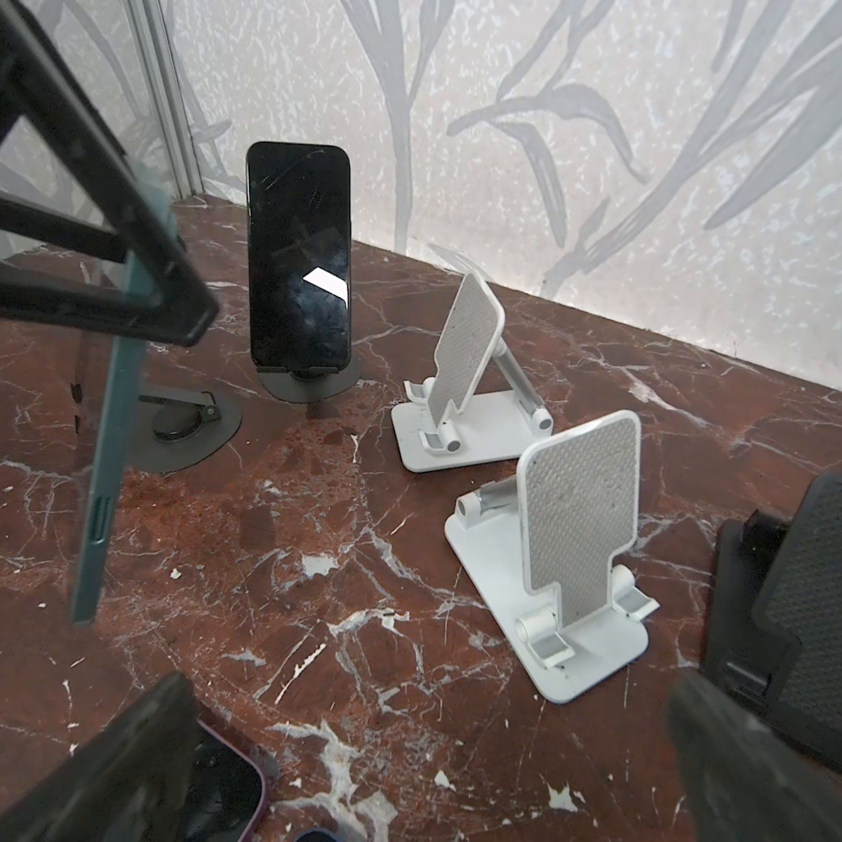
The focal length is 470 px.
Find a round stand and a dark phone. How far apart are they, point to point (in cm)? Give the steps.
Round stand: pixel (300, 390), depth ≈ 38.3 cm
Dark phone: pixel (296, 173), depth ≈ 33.2 cm
Gap across the image ≈ 13.9 cm
Depth gap = 38.3 - 33.2 = 5.1 cm
Total distance = √(gap across the image² + depth gap²) = √(13.9² + 5.1²) = 14.8 cm
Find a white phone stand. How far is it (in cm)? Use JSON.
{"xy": [455, 428], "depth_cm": 31.6}
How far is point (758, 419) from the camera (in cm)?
38.0
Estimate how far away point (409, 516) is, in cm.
29.9
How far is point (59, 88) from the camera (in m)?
0.09
